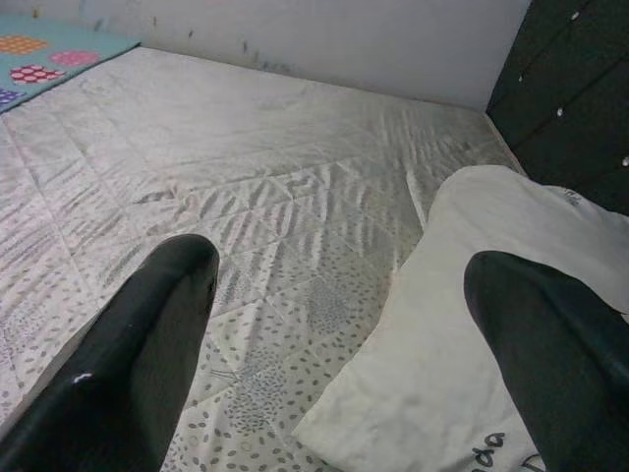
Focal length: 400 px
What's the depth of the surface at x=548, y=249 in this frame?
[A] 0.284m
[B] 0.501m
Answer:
B
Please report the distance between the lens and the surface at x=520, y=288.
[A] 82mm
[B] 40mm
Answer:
A
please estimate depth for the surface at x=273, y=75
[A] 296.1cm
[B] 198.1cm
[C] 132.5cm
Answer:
C
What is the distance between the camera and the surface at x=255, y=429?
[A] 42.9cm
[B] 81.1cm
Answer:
A
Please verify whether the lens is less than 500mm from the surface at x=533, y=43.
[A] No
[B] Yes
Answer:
A
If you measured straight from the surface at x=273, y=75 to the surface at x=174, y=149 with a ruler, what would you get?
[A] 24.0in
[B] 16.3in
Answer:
A
